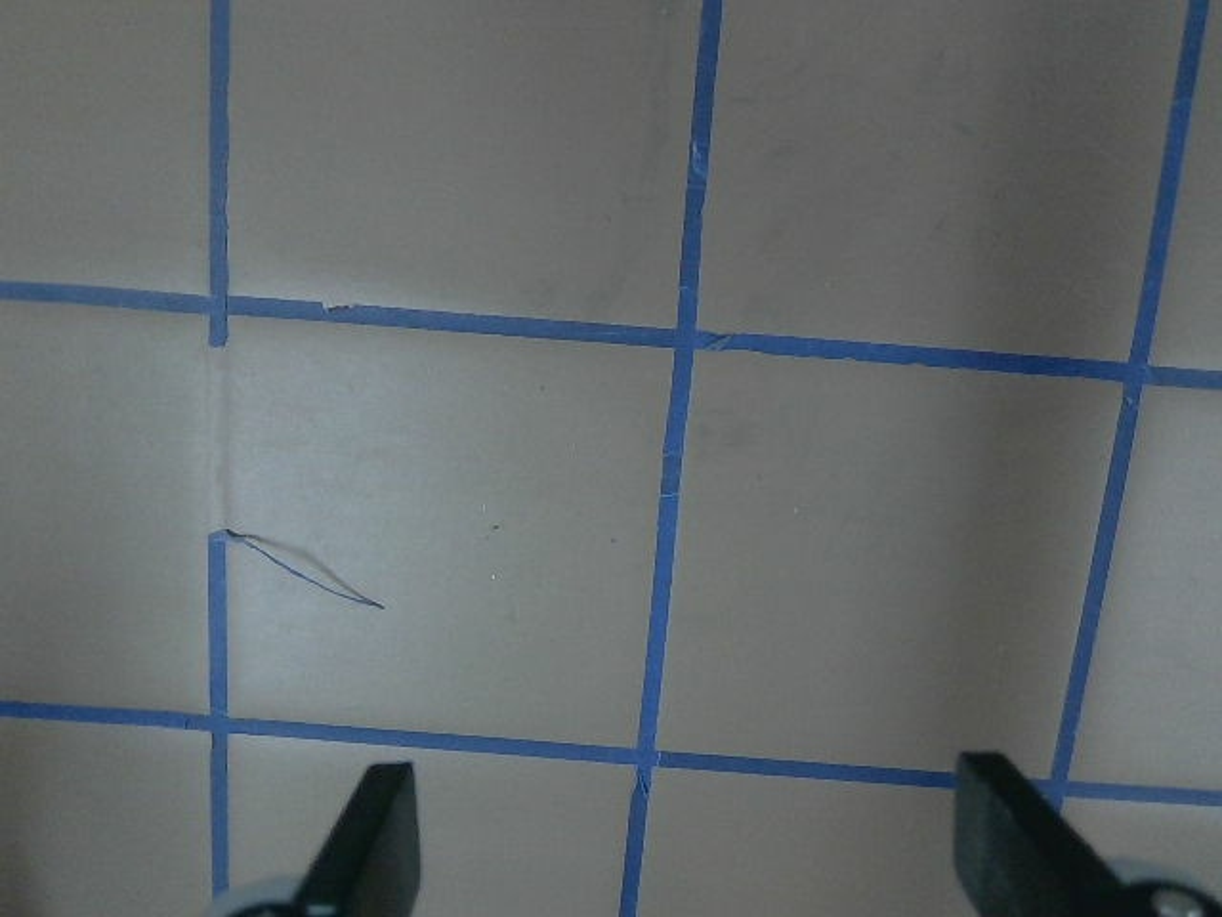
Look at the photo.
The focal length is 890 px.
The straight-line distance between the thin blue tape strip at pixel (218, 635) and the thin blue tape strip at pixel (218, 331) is 0.169 m.
